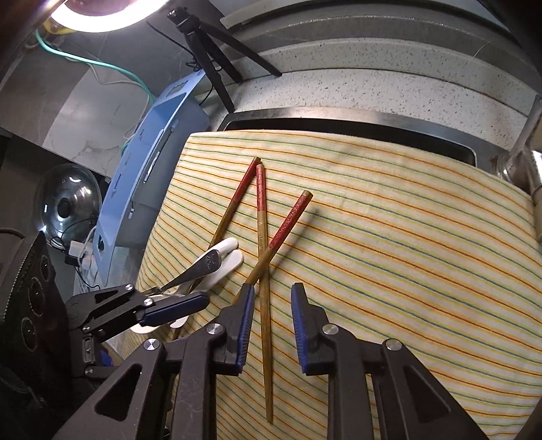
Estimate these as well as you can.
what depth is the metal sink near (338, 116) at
Maybe 199 mm.
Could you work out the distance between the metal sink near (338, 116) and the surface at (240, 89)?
Just about 228 mm.
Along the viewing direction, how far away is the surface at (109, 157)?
The camera is 444 mm from the surface at (109, 157).
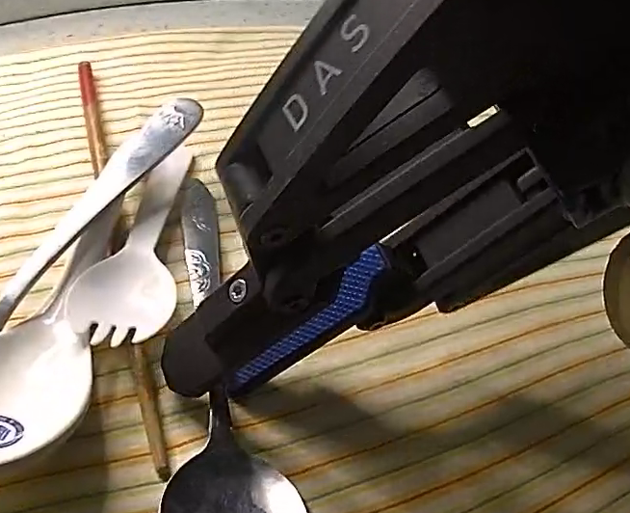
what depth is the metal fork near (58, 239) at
Maybe 167 mm.
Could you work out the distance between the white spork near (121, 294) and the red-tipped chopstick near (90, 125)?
Just about 106 mm.
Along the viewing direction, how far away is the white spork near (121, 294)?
The camera is 165 mm from the white spork near (121, 294).
